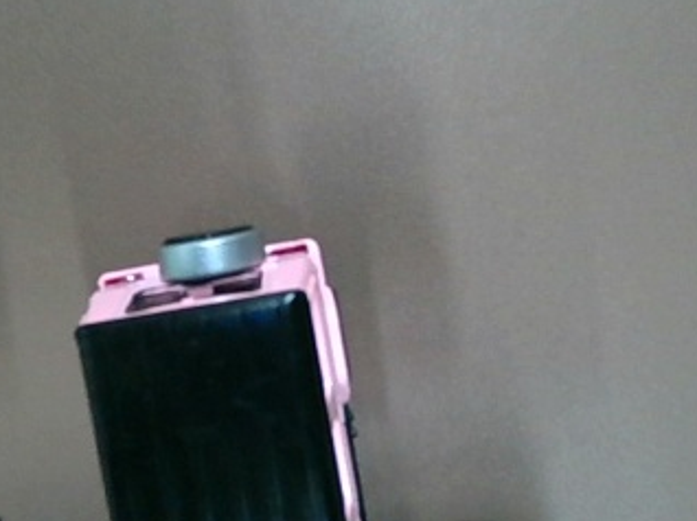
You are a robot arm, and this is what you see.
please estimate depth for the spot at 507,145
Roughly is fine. 20 cm
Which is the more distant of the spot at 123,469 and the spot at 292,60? the spot at 292,60
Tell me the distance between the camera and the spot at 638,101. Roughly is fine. 20 cm
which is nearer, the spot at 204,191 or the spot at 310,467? the spot at 310,467
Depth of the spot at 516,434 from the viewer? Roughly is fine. 21 cm
